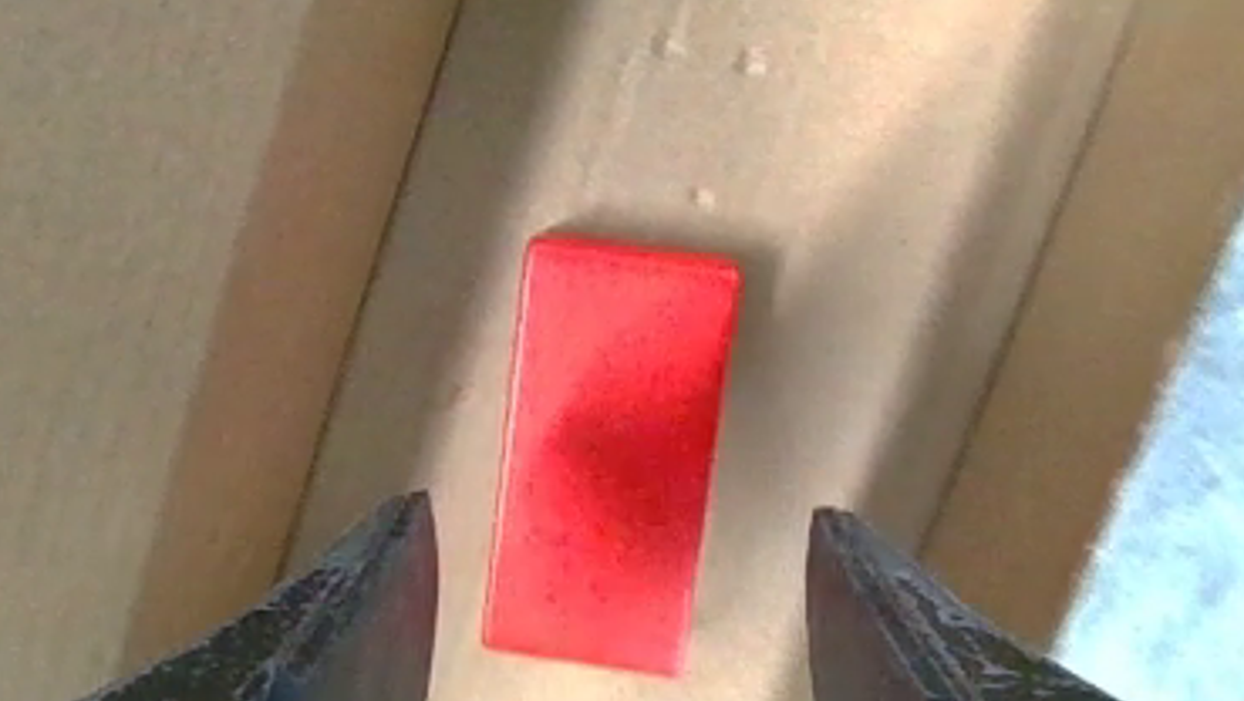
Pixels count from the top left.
Where in the image can you see the red block?
Answer: column 615, row 446
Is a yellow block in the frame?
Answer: no
